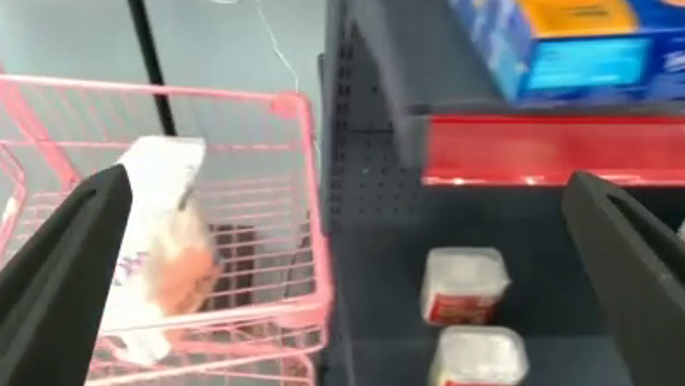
What is the distance between the camera and pixel 150,347?

51.8 cm

depth of pixel 672,135

31.3 cm

Compute the depth of pixel 606,162 in camera coordinates.

31.6 cm

What's the depth to pixel 524,162?

31.3 cm

Check: pixel 568,69 nearer than 40 cm to camera? (yes/no)

Yes

Could you estimate how far pixel 611,0 is from the camera?

30.5 cm

Camera-to-pixel 586,81 range?

30.1 cm

